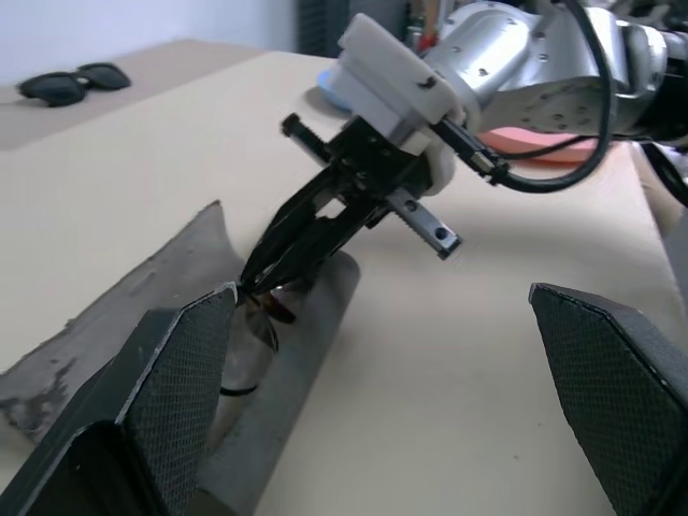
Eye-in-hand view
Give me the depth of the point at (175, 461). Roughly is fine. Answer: 7 cm
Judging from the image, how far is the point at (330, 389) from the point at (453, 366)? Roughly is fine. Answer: 7 cm
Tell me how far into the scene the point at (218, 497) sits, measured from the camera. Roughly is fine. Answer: 14 cm
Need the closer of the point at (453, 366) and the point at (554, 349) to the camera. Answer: the point at (554, 349)
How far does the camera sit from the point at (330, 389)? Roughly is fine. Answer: 21 cm
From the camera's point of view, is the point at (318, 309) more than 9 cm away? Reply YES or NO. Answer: YES
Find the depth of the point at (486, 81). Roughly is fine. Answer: 22 cm
